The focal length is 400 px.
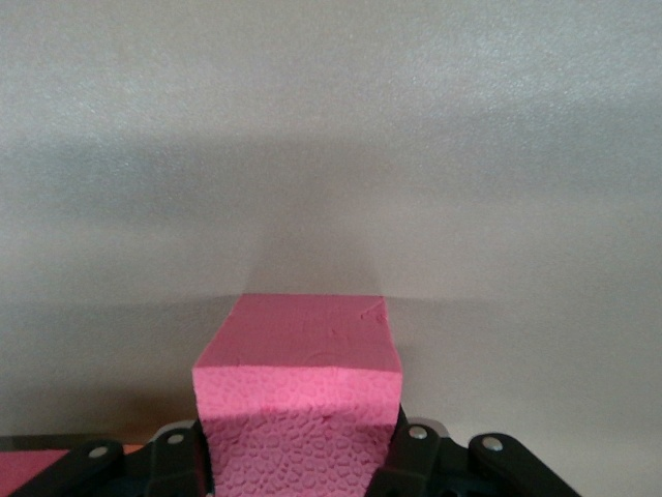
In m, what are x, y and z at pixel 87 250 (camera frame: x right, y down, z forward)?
(-0.099, 0.000, 0.160)

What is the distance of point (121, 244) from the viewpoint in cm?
15.9

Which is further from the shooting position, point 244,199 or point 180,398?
point 180,398

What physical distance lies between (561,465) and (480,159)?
0.149 meters

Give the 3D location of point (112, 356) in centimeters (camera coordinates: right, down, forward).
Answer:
(-9.7, 4.7, 17.4)

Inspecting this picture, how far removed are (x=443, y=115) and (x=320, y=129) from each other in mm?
44

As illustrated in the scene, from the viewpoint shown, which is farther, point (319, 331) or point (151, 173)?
point (151, 173)

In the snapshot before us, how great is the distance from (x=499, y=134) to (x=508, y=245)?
0.141ft

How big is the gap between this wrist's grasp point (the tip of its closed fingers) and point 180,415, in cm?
6.4

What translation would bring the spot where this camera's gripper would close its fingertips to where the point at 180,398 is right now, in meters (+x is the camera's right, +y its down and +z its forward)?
(-0.058, 0.007, 0.015)

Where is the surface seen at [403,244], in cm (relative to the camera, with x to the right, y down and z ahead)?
(2.7, -0.2, 15.7)

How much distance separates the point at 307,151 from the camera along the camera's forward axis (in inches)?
5.80

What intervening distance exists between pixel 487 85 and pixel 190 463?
0.149 meters

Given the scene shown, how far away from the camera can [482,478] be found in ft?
0.330

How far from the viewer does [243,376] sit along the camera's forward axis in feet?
0.355

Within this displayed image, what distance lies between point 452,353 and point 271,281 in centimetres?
8.2

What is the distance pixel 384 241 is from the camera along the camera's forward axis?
0.513 feet

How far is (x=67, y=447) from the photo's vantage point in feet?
0.619

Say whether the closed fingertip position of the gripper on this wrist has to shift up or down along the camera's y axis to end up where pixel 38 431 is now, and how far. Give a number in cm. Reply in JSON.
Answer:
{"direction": "down", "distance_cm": 2.5}

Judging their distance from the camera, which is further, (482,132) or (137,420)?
(137,420)

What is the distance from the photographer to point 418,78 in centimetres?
14.0

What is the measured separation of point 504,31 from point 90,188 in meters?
0.161

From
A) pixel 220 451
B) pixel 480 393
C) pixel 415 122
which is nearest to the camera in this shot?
pixel 220 451

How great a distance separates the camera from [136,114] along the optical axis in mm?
145

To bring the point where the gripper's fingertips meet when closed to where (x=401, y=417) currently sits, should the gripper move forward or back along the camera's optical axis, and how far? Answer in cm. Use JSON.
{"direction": "back", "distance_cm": 4.0}

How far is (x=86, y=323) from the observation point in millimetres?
169

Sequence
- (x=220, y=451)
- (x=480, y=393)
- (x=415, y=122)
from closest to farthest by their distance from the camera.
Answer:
(x=220, y=451) → (x=415, y=122) → (x=480, y=393)
